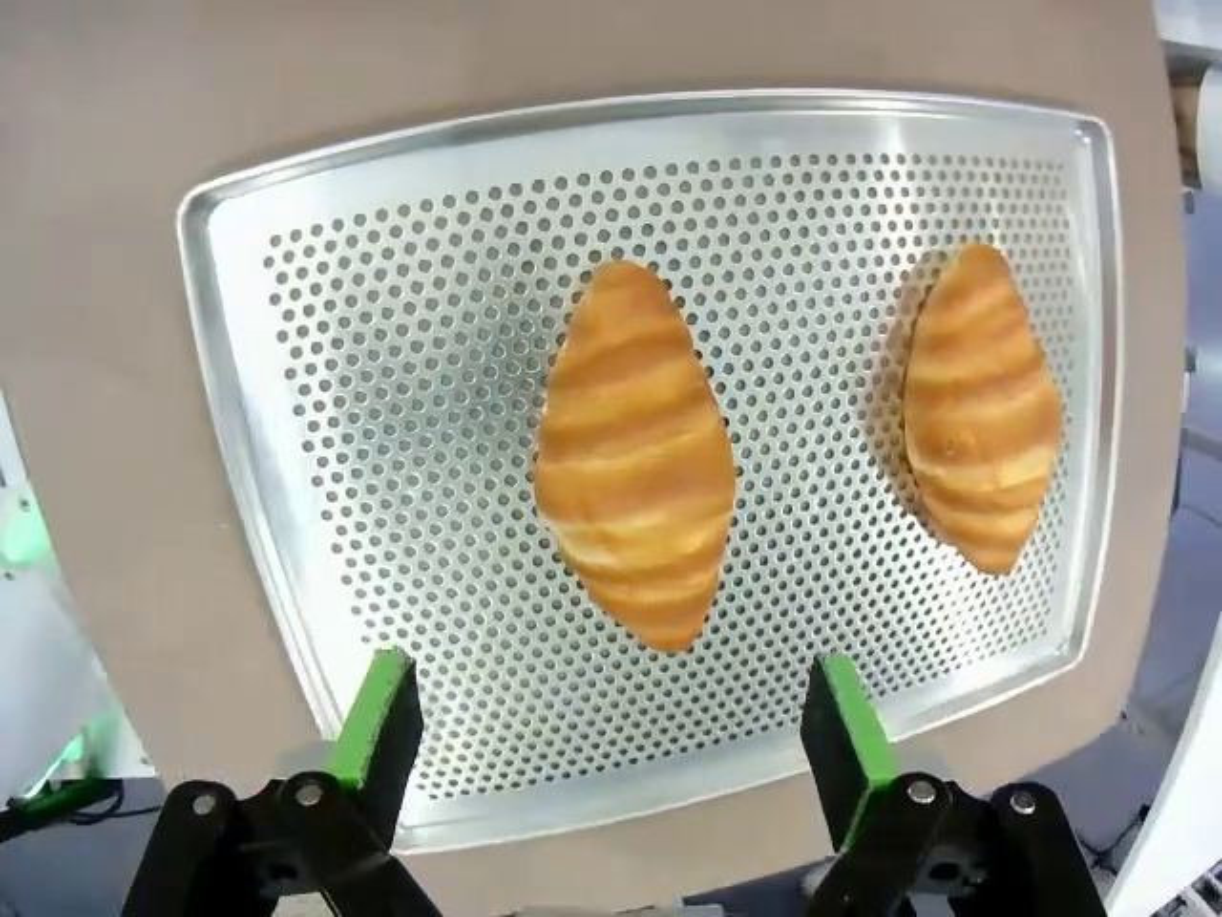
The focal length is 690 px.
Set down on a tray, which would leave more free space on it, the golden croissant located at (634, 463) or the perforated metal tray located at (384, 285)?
The golden croissant.
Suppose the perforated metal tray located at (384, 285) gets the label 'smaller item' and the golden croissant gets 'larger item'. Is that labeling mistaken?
Yes.
